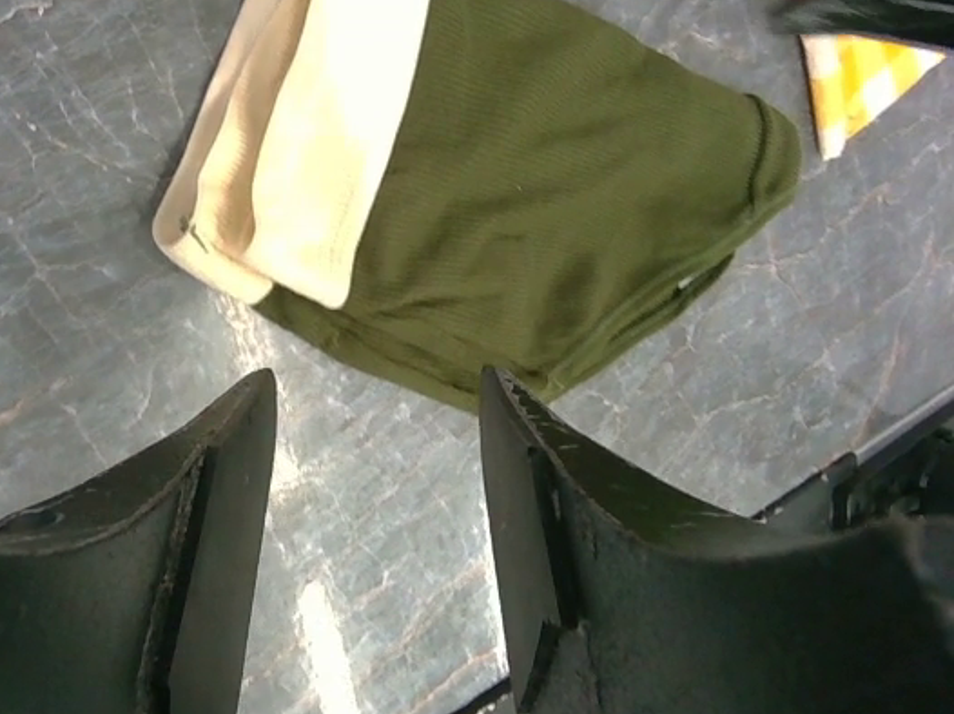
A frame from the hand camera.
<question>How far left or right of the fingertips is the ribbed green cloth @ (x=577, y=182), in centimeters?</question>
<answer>Approximately 7.0 centimeters right.</answer>
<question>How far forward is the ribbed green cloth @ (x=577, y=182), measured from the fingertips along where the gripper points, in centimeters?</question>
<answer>Looks like 11.1 centimeters.</answer>
